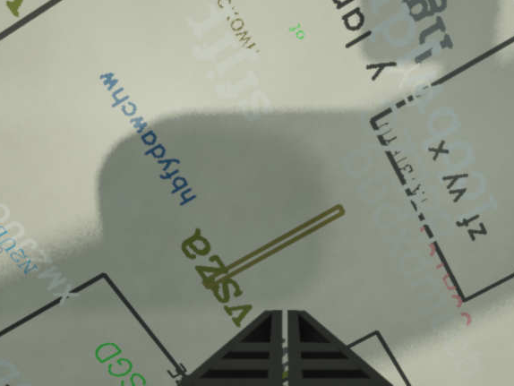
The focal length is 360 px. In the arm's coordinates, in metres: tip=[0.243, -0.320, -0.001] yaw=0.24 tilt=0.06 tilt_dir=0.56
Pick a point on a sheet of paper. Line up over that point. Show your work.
Sheet of paper: at (281, 163)
Going straight down, the gripper lands at: (278, 251)
Error right in the picture: about 0.001 m
Error up in the picture: about 0.030 m
Picture right, in the arm's axes = (cos(yaw), sin(yaw)) = (cos(0.24), sin(0.24)) = (0.971, 0.238)
Picture up, in the arm's axes = (-sin(yaw), cos(yaw)) = (-0.238, 0.971)
Move = error right * picture right + error up * picture up = 0.001 * (0.971, 0.238) + 0.030 * (-0.238, 0.971) = (-0.006, 0.029) m
New position = tip + move = (0.243, -0.320) + (-0.006, 0.029) = (0.237, -0.291) m
Distance to move = sqrt((-0.006)^2 + 0.029^2) = 0.030 m
Lined up before moving (within 0.02 m)? 0.030 >= 0.02, so no
